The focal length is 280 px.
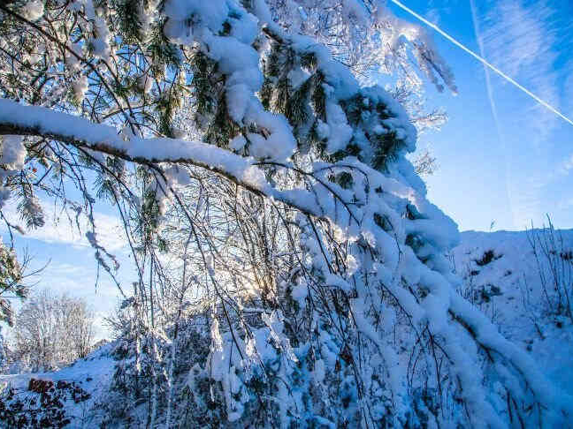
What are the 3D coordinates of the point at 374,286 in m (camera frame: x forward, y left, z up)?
(1.18, -0.37, -0.30)

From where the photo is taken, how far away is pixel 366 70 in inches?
264

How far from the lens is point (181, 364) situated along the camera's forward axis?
16.0 feet

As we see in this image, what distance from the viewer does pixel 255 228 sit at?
1.53 m

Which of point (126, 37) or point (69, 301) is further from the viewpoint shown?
point (69, 301)

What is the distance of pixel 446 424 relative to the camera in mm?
2890

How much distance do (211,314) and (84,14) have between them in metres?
1.89

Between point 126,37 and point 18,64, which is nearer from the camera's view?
point 126,37

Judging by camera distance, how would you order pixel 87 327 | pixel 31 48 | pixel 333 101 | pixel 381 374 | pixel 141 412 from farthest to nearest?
pixel 87 327, pixel 141 412, pixel 31 48, pixel 333 101, pixel 381 374

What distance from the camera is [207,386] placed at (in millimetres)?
2648

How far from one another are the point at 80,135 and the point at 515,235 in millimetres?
8272

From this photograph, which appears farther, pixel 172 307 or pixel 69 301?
pixel 69 301

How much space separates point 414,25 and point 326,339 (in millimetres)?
2382

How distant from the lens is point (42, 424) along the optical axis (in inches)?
261

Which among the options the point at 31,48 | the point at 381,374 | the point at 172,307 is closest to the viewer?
the point at 381,374

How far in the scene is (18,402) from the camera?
679 cm

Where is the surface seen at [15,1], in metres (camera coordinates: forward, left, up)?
(1.52, 1.43, 1.13)

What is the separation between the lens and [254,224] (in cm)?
153

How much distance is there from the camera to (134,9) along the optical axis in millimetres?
1388

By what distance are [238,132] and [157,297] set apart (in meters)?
0.84

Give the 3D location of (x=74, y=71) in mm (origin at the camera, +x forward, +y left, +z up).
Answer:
(1794, 1321, 898)

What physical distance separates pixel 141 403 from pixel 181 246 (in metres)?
3.81

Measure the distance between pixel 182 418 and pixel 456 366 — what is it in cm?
282
